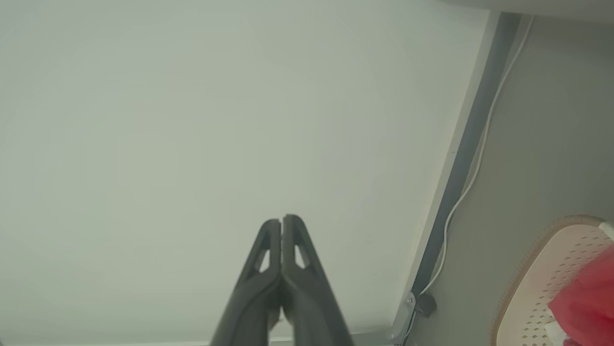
how far away is the surface at (23, 323) from the camera in this shot
Round it. Reply in plain English.
Roughly 0.85 meters from the viewpoint.

How far away from the viewer does the basket located at (531, 327) sit? Round it. Reply in plain English.
It's roughly 0.52 meters from the lens.

between the surface at (123, 131) and the surface at (427, 146) which is further from camera
Reply in plain English.
The more distant is the surface at (427, 146).

